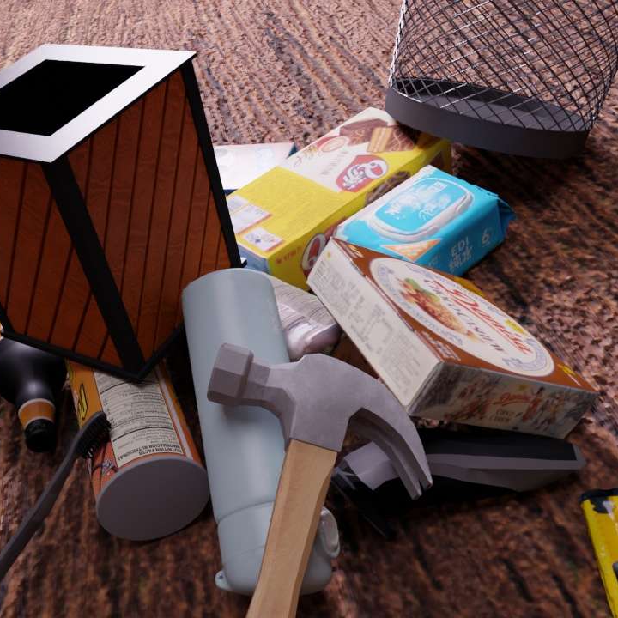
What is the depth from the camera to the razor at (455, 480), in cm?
48.8
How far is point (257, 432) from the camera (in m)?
0.47
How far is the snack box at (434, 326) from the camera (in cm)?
52.4
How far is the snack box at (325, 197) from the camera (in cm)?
73.1
